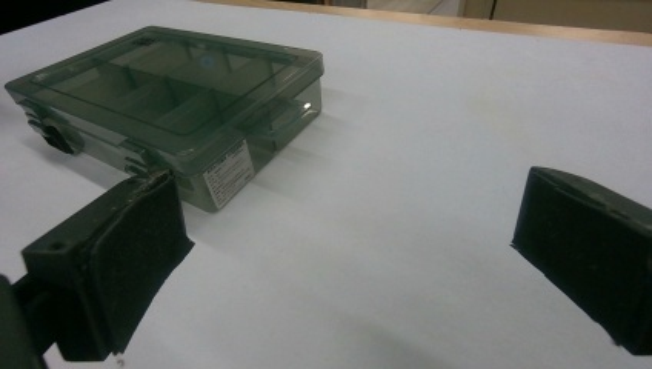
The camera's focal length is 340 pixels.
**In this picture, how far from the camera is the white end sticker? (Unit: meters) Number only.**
0.196

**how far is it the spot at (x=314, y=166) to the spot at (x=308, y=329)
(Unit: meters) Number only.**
0.108

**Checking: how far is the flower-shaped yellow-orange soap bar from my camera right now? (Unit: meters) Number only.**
No flower-shaped yellow-orange soap bar visible.

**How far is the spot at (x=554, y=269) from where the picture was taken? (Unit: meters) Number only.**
0.076

